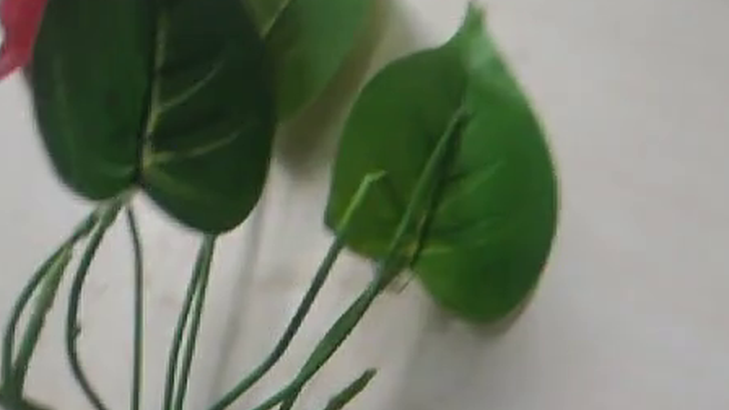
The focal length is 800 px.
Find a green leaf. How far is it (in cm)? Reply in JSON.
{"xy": [445, 121], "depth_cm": 26.0}
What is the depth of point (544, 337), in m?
0.249
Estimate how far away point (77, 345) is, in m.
0.310
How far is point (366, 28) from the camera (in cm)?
29.6
